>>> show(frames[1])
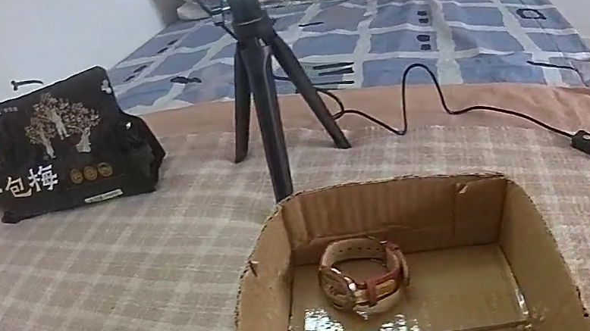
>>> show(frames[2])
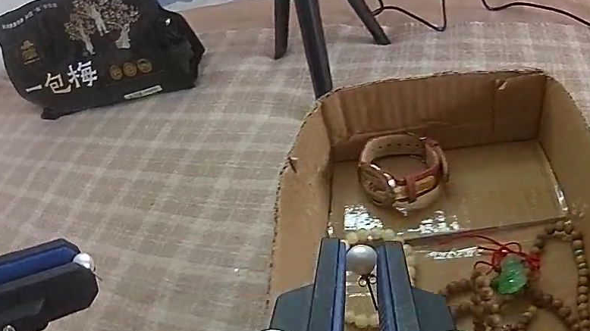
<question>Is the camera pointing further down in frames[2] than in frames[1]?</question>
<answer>Yes</answer>
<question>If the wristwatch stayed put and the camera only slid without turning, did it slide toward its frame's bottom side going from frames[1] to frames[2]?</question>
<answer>Yes</answer>
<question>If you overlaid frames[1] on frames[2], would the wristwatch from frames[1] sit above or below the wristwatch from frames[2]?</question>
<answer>Below</answer>
